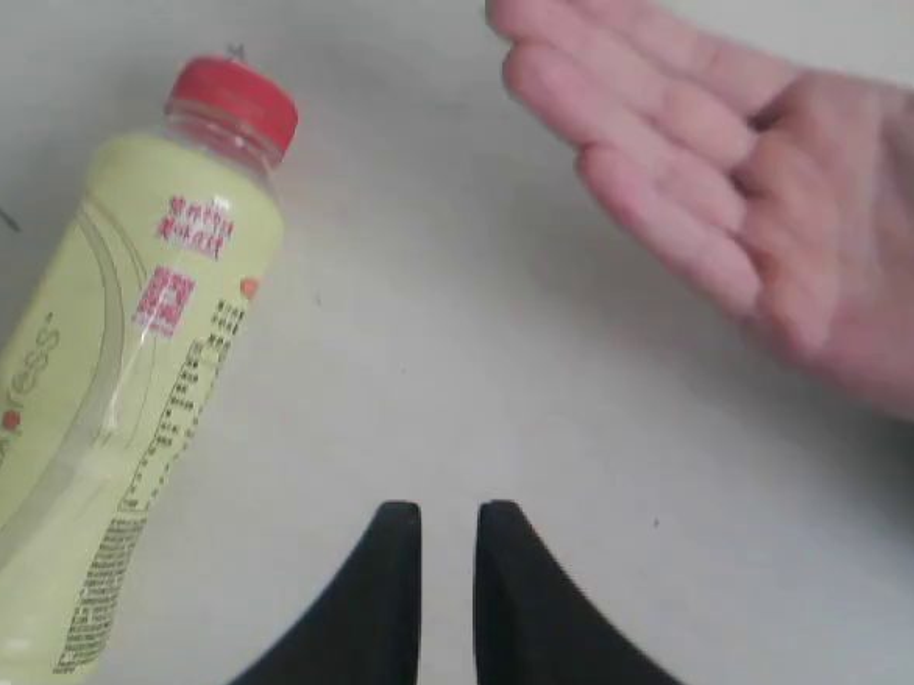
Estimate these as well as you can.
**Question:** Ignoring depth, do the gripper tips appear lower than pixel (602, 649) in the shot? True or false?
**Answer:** false

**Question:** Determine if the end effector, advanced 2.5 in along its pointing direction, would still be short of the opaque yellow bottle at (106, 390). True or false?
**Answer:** true

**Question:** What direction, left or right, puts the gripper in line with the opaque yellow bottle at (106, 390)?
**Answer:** left

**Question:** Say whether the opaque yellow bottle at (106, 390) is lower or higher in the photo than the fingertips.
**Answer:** higher

